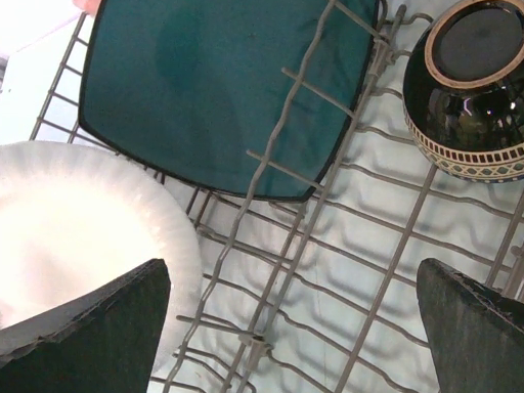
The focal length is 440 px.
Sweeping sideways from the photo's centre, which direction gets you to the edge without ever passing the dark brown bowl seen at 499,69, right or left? left
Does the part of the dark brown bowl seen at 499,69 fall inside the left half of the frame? no
